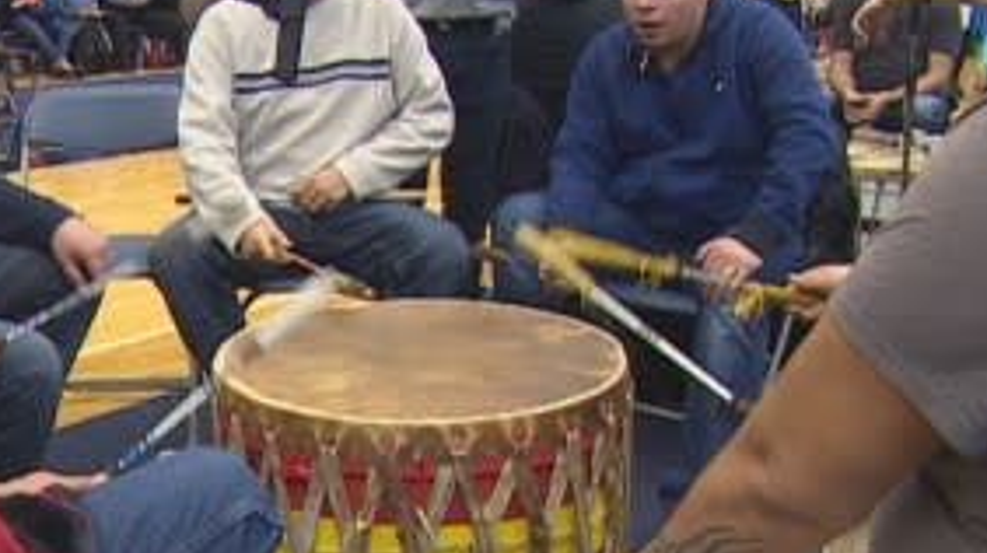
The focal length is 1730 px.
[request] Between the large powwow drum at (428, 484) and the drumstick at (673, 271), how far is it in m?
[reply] roughly 1.06 m
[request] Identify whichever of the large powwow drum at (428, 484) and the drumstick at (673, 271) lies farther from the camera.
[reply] the drumstick
